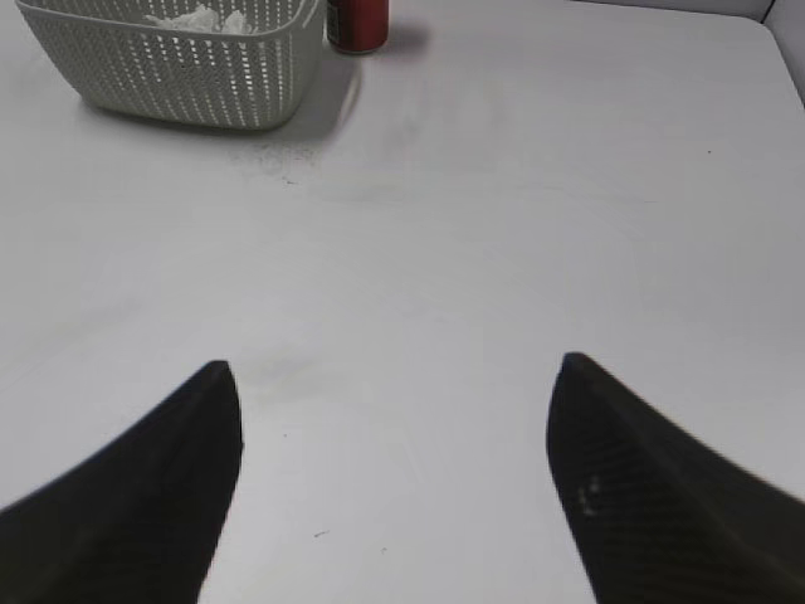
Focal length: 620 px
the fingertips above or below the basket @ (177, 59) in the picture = below
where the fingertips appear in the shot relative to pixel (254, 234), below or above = below
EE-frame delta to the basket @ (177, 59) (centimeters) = 13.8 left, then 3.6 up, then 33.3 forward
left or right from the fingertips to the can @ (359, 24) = left
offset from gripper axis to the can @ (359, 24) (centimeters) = 2.3 left, then 5.3 up
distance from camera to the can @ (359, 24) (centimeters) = 49.2
